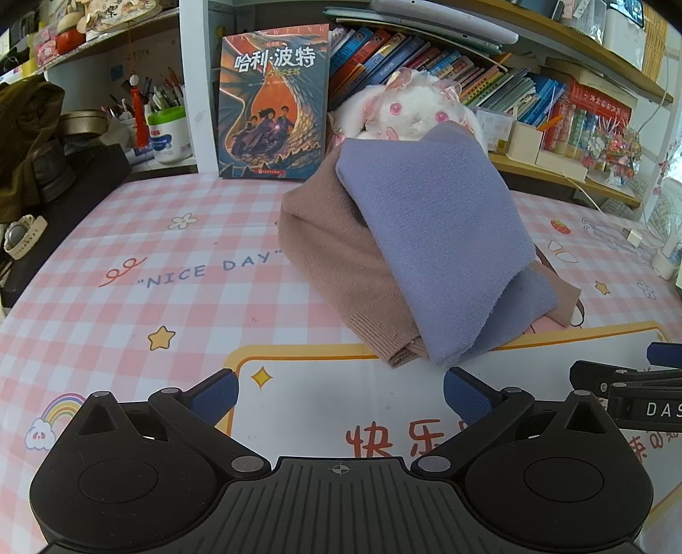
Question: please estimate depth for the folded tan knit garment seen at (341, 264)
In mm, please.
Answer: 256 millimeters, roughly.

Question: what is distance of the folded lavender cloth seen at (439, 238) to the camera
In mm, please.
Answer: The camera is 194 millimeters from the folded lavender cloth seen at (439, 238).

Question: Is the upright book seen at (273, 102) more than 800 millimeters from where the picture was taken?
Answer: No.

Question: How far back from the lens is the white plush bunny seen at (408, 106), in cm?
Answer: Somewhere near 34.1 centimeters.

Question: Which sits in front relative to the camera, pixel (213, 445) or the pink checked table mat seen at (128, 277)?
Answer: pixel (213, 445)

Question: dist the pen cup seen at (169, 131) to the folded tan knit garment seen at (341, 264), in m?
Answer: roughly 0.447 meters

